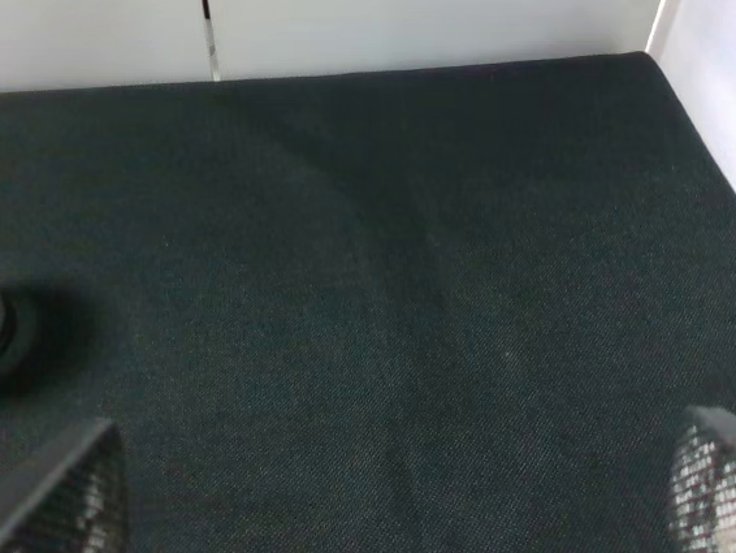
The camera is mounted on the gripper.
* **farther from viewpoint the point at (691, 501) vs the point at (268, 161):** The point at (268, 161).
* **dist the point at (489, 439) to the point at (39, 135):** 399 millimeters.
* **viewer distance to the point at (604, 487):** 413 millimeters.
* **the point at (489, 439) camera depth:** 431 millimeters.
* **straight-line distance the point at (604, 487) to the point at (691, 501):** 326 millimeters.
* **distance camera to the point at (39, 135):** 593 millimeters.
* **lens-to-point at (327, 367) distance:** 460 millimeters.
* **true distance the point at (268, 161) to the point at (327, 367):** 189 millimeters.
